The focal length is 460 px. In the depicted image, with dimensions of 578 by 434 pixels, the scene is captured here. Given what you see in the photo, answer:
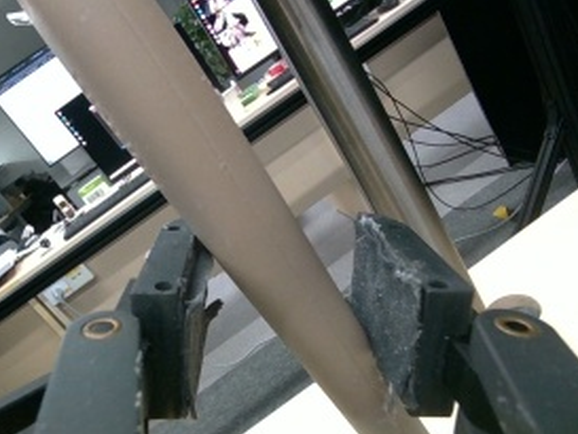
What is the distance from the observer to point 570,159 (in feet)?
4.55

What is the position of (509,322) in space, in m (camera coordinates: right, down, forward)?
(0.034, 0.016, 0.074)

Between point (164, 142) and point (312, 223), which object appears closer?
point (164, 142)

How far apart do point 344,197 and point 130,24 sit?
199.4 centimetres

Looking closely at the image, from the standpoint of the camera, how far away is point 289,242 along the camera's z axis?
0.09 meters

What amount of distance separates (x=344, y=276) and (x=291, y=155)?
0.54 meters

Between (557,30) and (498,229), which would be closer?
(557,30)

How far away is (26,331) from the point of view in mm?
1419

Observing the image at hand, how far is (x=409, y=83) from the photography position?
172.5 cm

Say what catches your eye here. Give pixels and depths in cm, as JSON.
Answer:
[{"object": "handle", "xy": [145, 92], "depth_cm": 7.2}]

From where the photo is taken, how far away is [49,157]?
12.223ft

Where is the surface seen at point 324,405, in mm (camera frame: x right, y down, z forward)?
(36, 194, 477)

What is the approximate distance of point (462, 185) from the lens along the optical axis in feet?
6.27

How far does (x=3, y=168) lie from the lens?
3639 mm

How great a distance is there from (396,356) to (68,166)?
4.21 meters

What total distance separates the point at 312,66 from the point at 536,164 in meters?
1.42

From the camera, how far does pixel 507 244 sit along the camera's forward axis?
54.2cm

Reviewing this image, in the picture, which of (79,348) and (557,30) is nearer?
(79,348)
